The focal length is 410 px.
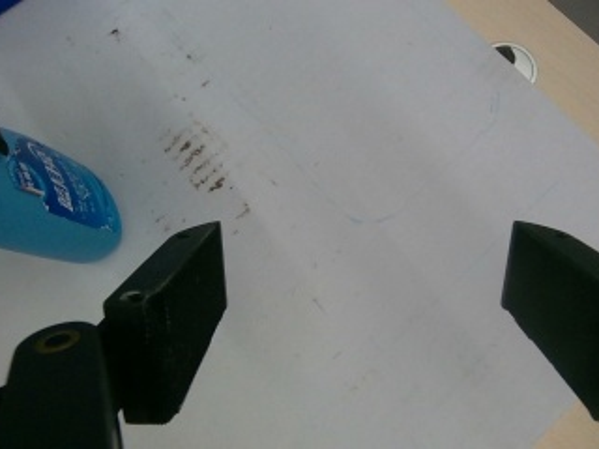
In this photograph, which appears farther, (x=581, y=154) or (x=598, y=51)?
(x=598, y=51)

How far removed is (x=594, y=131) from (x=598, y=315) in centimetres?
36.4

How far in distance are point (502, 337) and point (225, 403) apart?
217 millimetres

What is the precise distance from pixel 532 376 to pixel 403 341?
0.100 m

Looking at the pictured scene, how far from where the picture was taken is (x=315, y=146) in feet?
1.138

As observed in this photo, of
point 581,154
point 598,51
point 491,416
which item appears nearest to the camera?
point 491,416

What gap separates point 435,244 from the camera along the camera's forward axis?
1.053 ft

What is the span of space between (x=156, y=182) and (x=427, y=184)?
228mm

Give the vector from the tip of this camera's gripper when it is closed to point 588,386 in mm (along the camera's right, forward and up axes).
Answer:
(38, -39, -24)

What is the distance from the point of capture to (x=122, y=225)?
1.138 ft

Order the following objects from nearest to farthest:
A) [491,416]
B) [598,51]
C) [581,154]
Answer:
[491,416] → [581,154] → [598,51]

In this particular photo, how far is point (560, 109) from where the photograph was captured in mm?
354

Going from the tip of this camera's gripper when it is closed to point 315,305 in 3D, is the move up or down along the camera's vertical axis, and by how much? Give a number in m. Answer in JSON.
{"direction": "down", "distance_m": 0.058}

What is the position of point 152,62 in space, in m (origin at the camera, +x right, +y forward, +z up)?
(-0.132, 0.377, 0.147)

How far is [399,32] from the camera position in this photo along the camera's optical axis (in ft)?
1.190

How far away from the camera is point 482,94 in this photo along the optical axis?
1.128 ft

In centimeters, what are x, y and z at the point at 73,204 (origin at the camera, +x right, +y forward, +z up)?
(-15.2, 28.5, 1.3)

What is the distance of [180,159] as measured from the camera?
1.164 feet

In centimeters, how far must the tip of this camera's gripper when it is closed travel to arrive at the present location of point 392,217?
22.5

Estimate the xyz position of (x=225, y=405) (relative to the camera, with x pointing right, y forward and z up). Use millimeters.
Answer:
(-55, 312, -137)

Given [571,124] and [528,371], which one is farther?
[571,124]

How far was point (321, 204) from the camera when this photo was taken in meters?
0.336

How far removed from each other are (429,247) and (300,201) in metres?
0.112

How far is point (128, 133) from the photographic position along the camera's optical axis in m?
0.364

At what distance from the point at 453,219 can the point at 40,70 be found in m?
0.391

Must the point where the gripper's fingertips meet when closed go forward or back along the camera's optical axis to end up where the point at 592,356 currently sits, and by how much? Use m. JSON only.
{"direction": "back", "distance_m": 0.040}
